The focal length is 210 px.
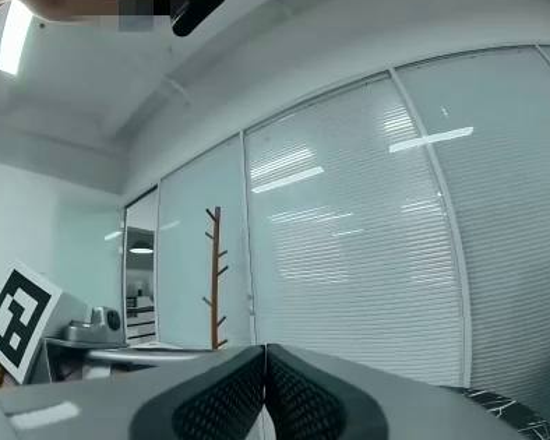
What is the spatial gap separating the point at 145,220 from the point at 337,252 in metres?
2.303

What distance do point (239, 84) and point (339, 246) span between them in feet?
5.369

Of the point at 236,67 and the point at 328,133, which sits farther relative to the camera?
the point at 236,67

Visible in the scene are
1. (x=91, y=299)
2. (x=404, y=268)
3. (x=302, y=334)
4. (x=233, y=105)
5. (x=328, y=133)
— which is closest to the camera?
(x=404, y=268)

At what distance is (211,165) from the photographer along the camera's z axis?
1.696 metres

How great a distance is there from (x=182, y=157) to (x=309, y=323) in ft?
6.030

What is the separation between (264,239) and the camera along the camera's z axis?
127.1 centimetres

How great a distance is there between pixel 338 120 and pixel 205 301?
1.302 meters

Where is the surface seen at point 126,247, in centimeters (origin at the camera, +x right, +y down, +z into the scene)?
(-199.9, 33.1, 246.7)

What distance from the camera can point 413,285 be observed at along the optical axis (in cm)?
80.8

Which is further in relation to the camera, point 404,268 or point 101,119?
point 101,119

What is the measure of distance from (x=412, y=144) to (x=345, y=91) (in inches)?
21.54

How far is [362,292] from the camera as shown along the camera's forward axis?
0.920 metres

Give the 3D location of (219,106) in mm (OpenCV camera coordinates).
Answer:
(-491, -1035, 1801)

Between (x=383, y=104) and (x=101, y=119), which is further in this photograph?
(x=101, y=119)

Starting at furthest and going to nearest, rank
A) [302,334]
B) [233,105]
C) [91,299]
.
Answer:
[91,299] → [233,105] → [302,334]

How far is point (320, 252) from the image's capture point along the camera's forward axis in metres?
1.074

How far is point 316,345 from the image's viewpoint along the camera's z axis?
3.178 ft

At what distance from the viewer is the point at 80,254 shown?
202.7cm

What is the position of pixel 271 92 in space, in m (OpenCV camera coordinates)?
(-0.024, -0.966, 1.505)

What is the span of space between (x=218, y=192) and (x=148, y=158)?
149.9cm

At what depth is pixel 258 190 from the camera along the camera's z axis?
54.10 inches

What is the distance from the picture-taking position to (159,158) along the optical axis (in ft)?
7.226
